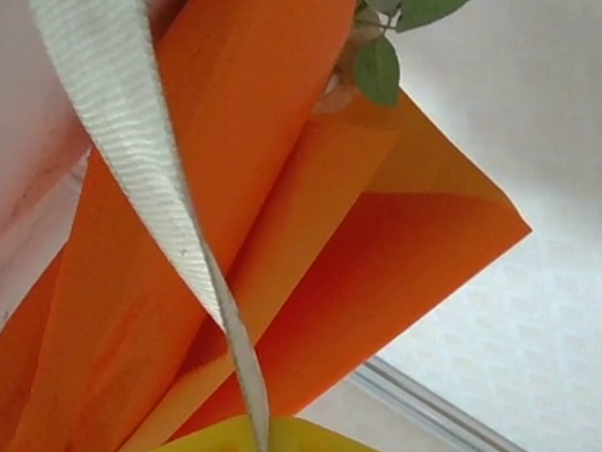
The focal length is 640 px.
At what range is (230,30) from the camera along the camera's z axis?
0.21 meters

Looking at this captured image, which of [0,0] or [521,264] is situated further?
[521,264]

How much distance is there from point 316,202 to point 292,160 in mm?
19

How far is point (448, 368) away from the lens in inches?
33.43

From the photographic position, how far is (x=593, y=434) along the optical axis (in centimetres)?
81.9

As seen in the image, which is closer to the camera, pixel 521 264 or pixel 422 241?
pixel 422 241

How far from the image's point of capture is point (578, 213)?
579 mm

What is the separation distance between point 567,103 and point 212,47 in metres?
0.38

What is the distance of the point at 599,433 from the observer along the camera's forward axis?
2.661ft

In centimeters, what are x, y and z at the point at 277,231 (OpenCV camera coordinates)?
(-0.9, 0.2, 23.3)

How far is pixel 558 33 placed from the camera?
470mm

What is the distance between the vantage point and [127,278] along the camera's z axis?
0.614 ft

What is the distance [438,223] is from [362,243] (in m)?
0.03

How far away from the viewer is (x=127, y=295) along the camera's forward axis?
0.19 metres

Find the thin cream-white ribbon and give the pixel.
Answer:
(127, 93)

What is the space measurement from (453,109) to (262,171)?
0.37 meters

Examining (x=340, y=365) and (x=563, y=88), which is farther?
(x=563, y=88)

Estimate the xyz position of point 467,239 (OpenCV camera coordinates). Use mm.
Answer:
(65, 6, 254)
